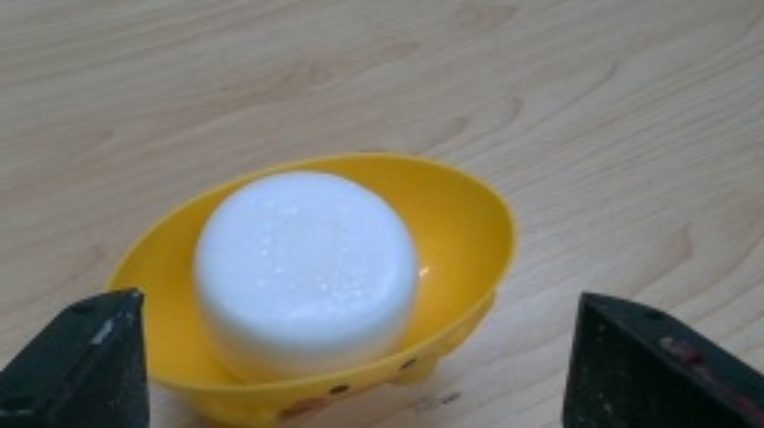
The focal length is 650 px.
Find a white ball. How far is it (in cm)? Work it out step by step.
Position in the image: (304, 270)
Edge pixels: (196, 275), (414, 275)
Apparent size = 414 - 196 = 218 px
True size ≈ 6.0 cm
Distance = focal length × true size / apparent size = 650 × 6.0 / 218 = 17.9 cm
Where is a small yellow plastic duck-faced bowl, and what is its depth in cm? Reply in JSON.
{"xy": [450, 208], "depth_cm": 21.5}
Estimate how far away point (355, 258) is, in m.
0.181
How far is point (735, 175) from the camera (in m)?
0.295
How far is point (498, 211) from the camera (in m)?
0.206
